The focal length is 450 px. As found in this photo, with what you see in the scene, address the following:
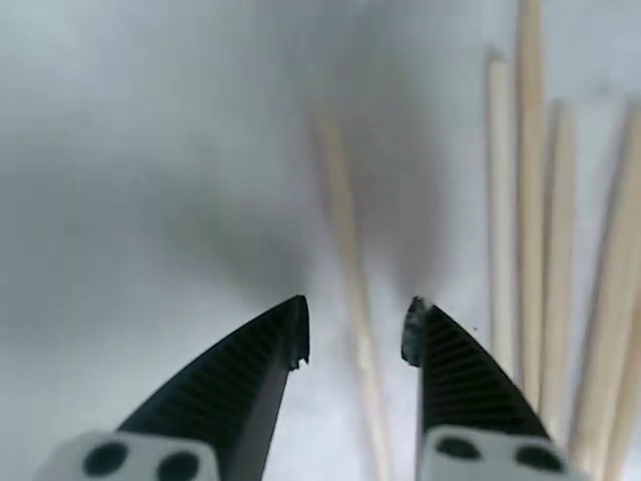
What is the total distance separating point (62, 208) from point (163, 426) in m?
0.08

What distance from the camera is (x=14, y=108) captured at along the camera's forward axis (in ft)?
0.41

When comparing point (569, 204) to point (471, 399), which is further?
point (569, 204)

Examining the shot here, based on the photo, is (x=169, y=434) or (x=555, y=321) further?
(x=555, y=321)

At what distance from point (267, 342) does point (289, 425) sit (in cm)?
5.5

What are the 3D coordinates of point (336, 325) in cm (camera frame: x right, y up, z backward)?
(0.2, -2.8, -14.8)

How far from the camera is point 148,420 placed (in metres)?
0.09

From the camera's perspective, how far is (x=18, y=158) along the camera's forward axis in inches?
4.98

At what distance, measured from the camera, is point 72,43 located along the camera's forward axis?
0.12 m

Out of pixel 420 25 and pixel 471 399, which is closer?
pixel 471 399

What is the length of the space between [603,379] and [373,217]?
0.317 feet

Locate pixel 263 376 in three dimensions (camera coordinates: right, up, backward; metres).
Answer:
(-0.015, -0.031, -0.102)

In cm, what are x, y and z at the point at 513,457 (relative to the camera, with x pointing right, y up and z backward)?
(3.0, -3.6, -7.5)

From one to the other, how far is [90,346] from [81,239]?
1.34 inches

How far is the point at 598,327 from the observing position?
0.15m

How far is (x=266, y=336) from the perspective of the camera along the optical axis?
11.6 centimetres

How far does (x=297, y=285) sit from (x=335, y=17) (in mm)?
79

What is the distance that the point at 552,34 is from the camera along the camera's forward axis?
0.428 feet

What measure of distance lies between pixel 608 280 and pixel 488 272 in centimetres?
3.8

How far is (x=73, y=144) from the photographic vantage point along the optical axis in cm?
12.7

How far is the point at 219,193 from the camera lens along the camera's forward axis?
13.5 centimetres
